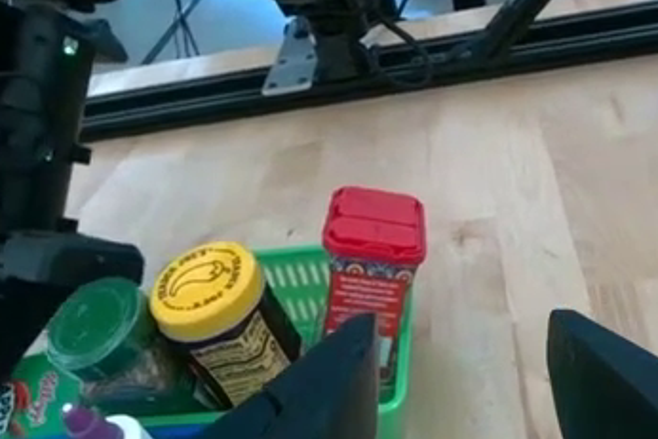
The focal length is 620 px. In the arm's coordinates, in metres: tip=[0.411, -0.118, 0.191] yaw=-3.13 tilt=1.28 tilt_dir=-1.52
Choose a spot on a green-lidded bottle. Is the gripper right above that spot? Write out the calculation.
Green-lidded bottle: at (96, 324)
Spot straight below the gripper: below the picture
Offset right in the picture ~ -0.152 m
Offset up in the picture ~ 0.104 m
Picture right, in the arm's axes = (cos(yaw), sin(yaw)) = (cos(-3.13), sin(-3.13)) = (-1.000, -0.012)
Picture up, in the arm's axes = (-sin(yaw), cos(yaw)) = (0.012, -1.000)
Move = offset right * picture right + offset up * picture up = -0.152 * (-1.000, -0.012) + 0.104 * (0.012, -1.000) = (0.153, -0.102) m
New position = tip + move = (0.411, -0.118) + (0.153, -0.102) = (0.564, -0.220) m
Distance to move = sqrt(0.153**2 + (-0.102)**2) = 0.184 m
Lined up (within 0.02 m)? 0.184 >= 0.02, so no
